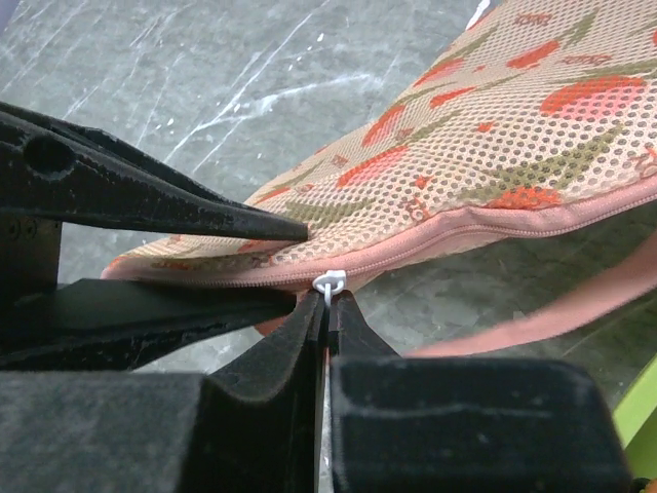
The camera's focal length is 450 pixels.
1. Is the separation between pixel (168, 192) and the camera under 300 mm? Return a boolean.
True
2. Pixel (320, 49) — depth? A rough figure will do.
324 mm
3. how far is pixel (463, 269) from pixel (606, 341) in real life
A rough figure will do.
80 mm
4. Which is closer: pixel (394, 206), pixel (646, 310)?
Pixel (394, 206)
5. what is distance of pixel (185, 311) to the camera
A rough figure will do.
122 mm
